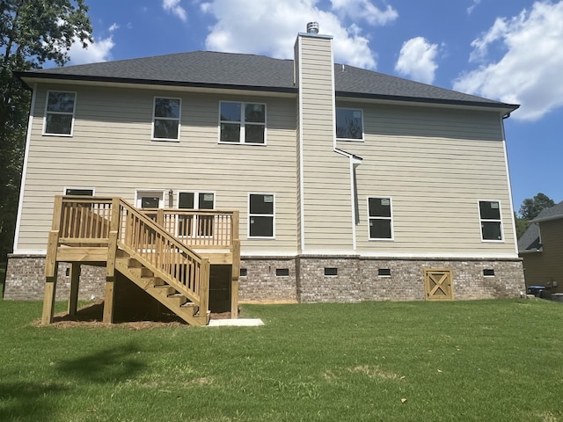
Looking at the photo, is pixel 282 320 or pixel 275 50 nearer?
pixel 282 320

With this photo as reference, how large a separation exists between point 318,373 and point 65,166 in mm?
10359

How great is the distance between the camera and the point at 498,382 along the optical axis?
402 cm

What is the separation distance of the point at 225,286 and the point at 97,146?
558 cm

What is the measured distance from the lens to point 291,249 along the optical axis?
39.6 ft

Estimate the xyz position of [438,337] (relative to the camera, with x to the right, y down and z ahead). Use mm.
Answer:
(2421, 1946, 6203)

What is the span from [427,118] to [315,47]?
14.7 ft

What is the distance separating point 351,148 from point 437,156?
10.0 feet

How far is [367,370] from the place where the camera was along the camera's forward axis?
434cm

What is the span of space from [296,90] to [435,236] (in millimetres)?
6435

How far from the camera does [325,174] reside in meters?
12.1

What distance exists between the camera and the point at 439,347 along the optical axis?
5.48 meters

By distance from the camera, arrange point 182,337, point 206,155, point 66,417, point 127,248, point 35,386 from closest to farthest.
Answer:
point 66,417 < point 35,386 < point 182,337 < point 127,248 < point 206,155

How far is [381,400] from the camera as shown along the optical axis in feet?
11.4

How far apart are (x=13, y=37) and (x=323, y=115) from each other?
18.4 meters

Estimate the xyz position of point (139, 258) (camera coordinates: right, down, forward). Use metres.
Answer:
(-2.48, 0.82, 7.03)

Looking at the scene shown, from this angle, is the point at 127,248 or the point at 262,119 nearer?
the point at 127,248

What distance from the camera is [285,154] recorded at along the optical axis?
12.7 meters

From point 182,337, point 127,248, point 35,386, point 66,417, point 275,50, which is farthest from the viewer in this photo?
point 275,50

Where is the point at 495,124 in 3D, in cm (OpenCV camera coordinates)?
(750, -303, 1408)

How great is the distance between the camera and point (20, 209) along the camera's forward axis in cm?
1106

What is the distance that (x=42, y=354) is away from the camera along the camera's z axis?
4746 mm

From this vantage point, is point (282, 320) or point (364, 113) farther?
point (364, 113)
